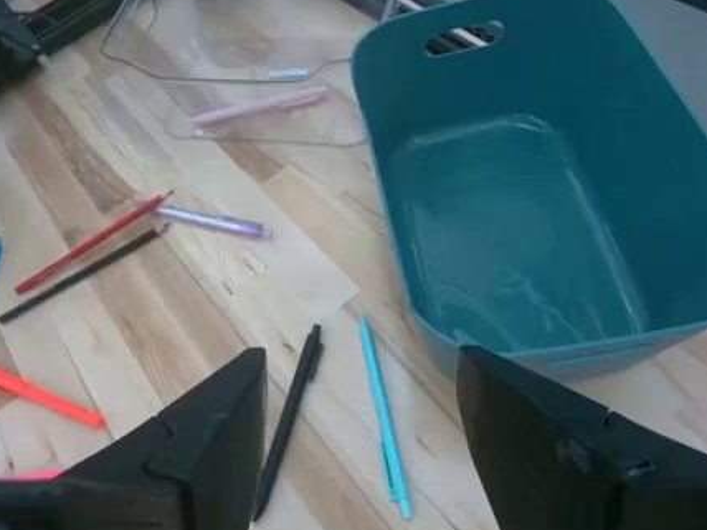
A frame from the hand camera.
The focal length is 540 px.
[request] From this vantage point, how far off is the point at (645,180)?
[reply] 0.377 m
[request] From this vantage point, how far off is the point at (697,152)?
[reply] 0.328 m
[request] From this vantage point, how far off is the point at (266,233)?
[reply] 0.470 m
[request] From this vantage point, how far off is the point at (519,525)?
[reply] 0.083 m
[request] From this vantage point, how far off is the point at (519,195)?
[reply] 0.452 m
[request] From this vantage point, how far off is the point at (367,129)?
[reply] 0.398 m
